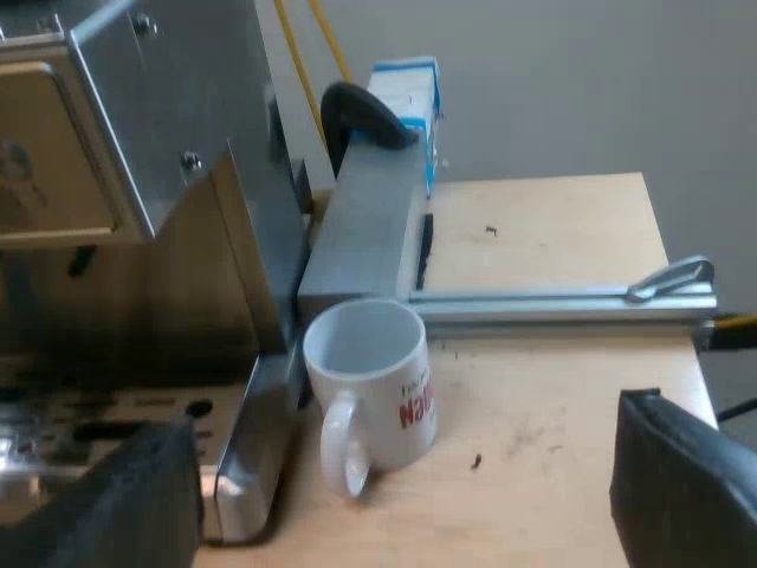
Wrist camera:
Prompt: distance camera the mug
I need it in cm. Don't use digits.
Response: Forty-four centimetres

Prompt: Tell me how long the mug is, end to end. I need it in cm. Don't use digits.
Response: Twelve centimetres

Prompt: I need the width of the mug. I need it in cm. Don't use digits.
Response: Eight centimetres

